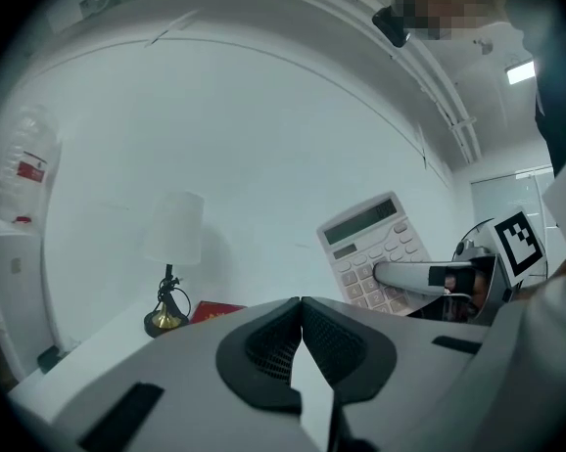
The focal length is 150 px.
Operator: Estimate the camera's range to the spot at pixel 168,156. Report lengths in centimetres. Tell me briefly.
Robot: 45.4 centimetres.
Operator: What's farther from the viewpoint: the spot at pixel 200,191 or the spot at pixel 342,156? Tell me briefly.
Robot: Probably the spot at pixel 342,156.
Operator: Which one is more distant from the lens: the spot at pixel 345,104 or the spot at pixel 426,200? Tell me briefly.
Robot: The spot at pixel 426,200 is the farther one.
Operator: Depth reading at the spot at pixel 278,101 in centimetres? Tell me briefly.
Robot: Close to 61.1 centimetres.
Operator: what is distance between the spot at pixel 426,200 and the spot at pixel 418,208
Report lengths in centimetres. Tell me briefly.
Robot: It comes to 24.0 centimetres.
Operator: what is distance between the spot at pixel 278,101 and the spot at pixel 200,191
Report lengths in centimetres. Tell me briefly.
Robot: approx 57.7 centimetres
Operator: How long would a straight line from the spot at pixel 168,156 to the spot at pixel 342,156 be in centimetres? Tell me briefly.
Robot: They're about 77.5 centimetres apart.
